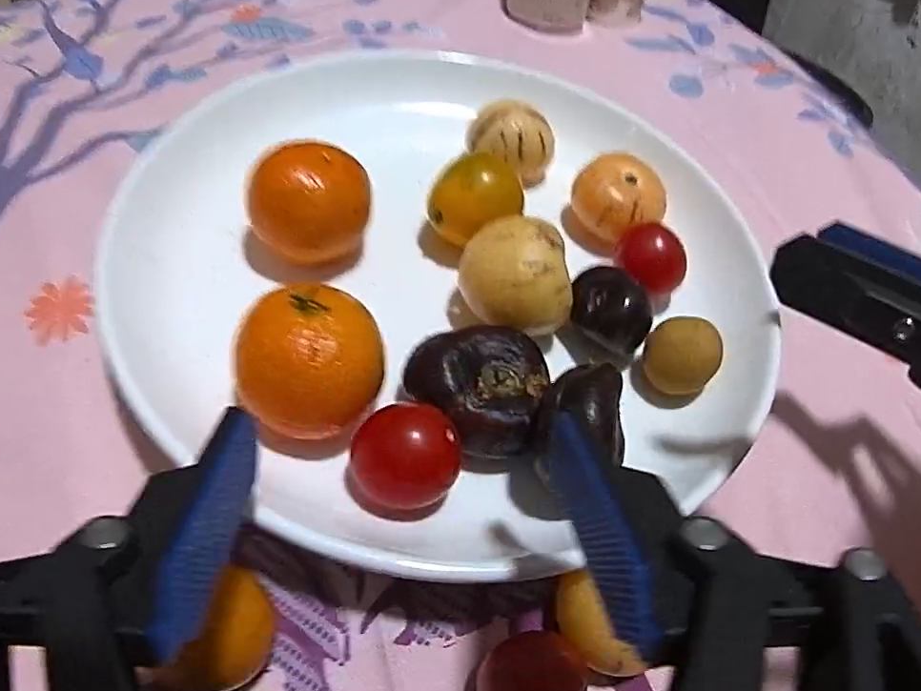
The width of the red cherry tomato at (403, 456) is 0.029m.
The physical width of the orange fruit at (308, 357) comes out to 0.042m.
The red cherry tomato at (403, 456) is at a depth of 0.148m.
